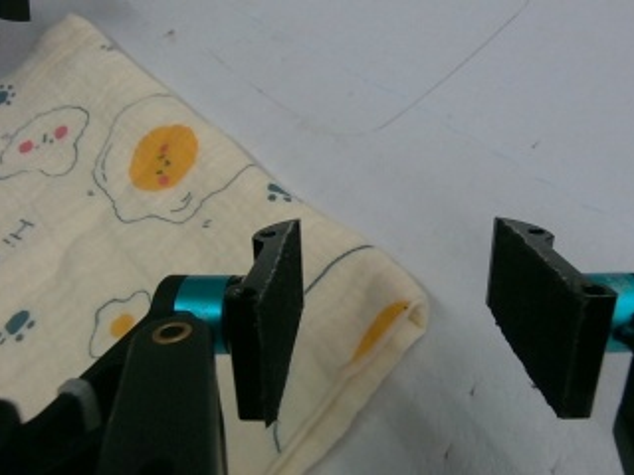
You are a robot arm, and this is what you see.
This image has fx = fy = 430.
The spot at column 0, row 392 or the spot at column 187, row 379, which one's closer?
the spot at column 187, row 379
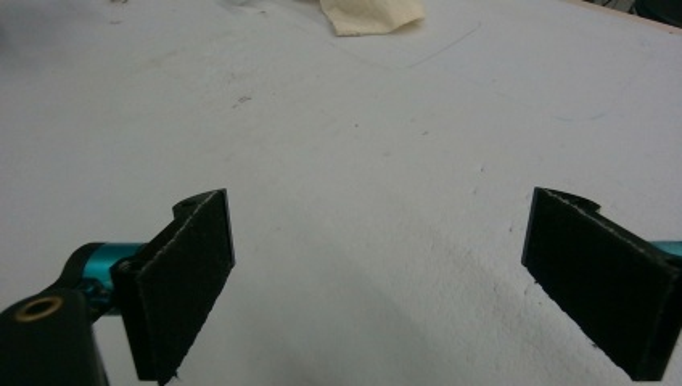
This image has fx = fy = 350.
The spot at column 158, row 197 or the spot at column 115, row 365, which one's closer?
the spot at column 115, row 365
